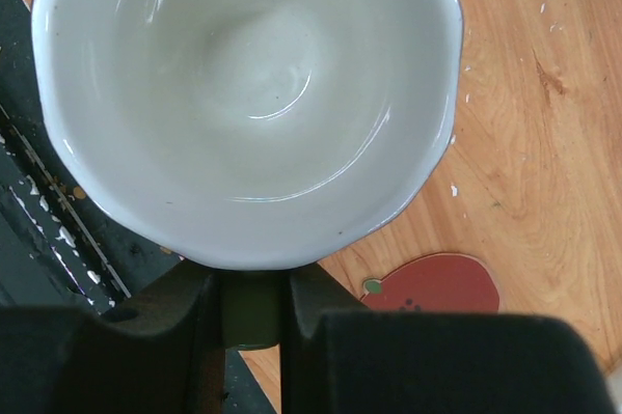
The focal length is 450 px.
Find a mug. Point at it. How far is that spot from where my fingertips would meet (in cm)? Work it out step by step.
Where the fingertips would meet: at (257, 233), depth ≈ 14.9 cm
Mug: at (245, 85), depth ≈ 11.4 cm
Forward = object depth − fingertip depth = 11.4 − 14.9 = -3.5 cm
Right of the fingertips ≈ -0.2 cm
Down from the fingertips ≈ -4.2 cm
Distance = √(forward² + right² + down²) = √((-3.5)² + (-0.2)² + (-4.2)²) = 5.5 cm
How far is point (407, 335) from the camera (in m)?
0.033
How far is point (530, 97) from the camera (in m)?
0.221
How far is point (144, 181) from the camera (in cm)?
9.2
